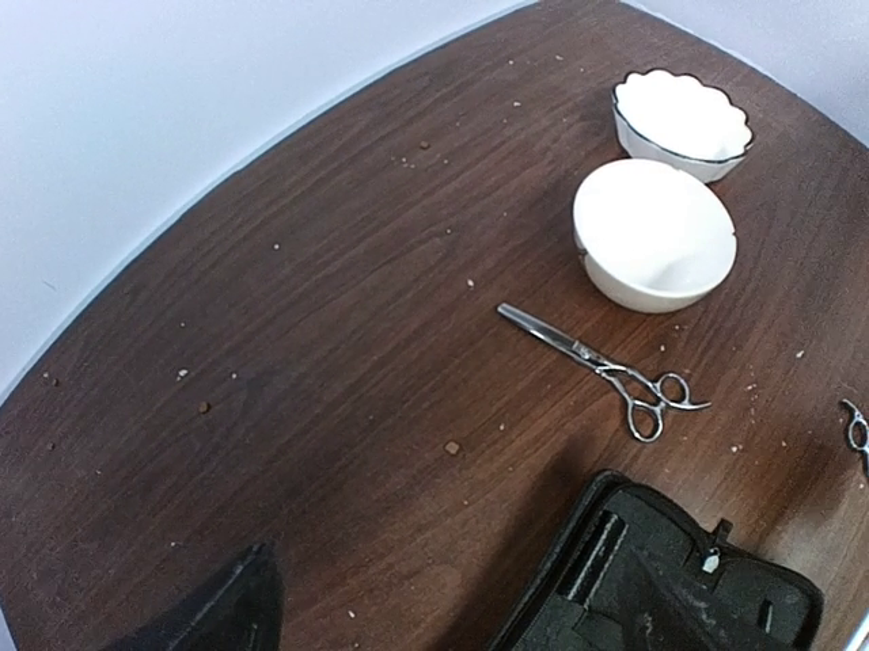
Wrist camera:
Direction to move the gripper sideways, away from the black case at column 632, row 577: left.
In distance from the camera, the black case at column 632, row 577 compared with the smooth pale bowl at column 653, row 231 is closer.
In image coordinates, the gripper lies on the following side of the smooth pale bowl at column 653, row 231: left.
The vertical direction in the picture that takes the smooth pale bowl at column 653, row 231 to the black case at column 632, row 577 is down.
